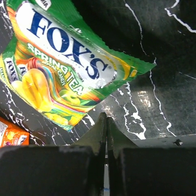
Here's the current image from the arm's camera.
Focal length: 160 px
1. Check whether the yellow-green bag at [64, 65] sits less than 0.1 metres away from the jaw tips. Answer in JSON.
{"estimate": true}
